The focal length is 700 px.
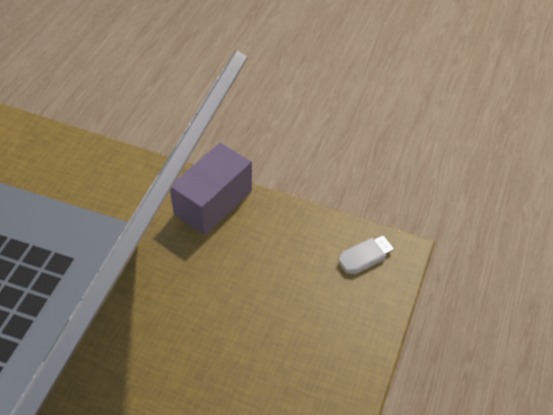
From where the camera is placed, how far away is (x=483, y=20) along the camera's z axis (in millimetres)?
1786

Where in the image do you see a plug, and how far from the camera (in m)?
[364, 255], 0.547 m

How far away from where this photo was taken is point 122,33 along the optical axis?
171.7 cm

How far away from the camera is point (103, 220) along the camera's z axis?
1.833ft

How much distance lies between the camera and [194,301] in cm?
52.8

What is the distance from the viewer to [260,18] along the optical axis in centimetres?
176.6

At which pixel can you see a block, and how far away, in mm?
(211, 188), 549 mm

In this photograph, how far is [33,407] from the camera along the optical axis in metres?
0.259

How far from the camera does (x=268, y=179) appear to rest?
143.8 cm

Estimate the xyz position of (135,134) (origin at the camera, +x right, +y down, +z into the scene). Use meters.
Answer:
(-0.300, -0.155, 1.508)

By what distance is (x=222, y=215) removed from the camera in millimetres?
573

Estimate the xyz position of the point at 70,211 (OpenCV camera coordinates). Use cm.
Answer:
(-16.4, 0.3, 56.4)
